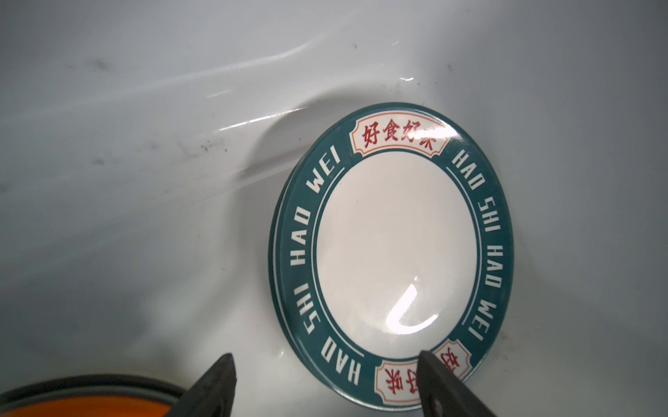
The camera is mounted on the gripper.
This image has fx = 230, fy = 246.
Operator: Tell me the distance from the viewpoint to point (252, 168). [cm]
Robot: It's 13.7 cm away.
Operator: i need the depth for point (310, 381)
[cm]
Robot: It's 15.0 cm away.
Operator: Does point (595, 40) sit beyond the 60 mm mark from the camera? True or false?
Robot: True.
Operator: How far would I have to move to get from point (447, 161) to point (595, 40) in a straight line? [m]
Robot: My estimate is 0.078 m.
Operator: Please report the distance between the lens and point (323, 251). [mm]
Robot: Roughly 142 mm.
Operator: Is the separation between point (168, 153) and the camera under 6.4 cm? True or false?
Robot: False.
